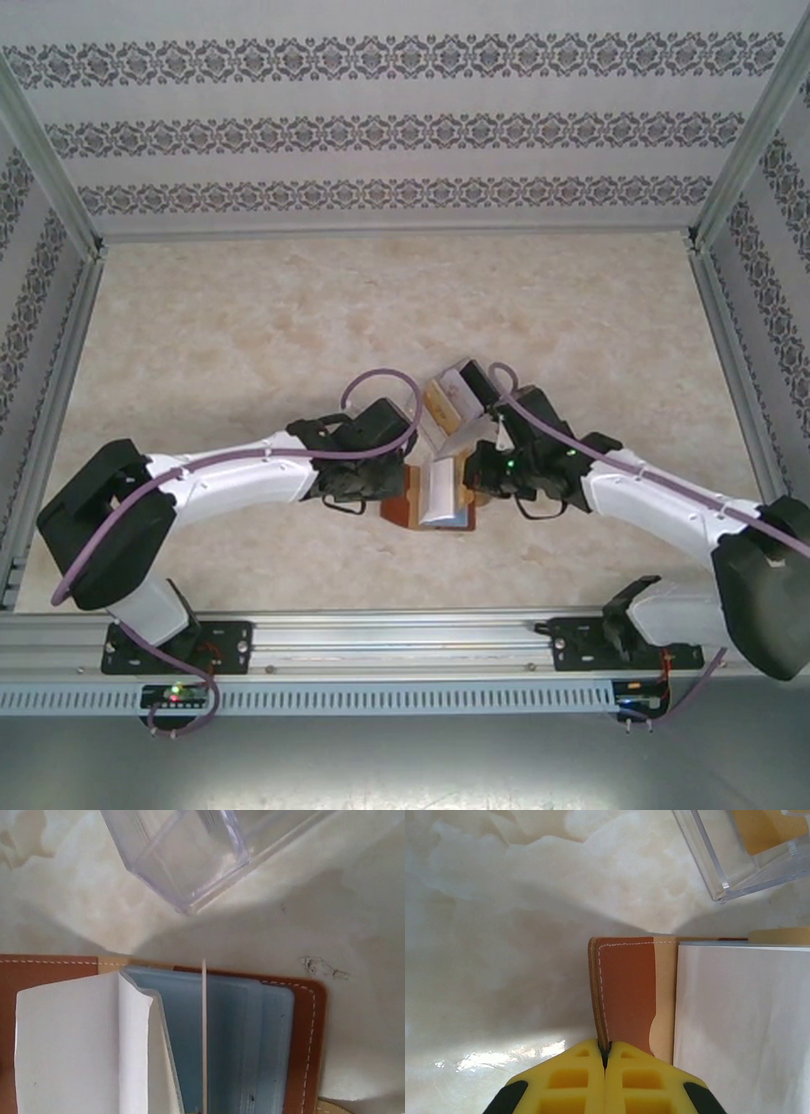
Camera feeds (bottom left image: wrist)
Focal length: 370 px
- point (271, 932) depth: 13 cm
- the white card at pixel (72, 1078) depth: 14 cm
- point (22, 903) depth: 20 cm
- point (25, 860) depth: 20 cm
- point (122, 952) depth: 17 cm
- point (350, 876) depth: 11 cm
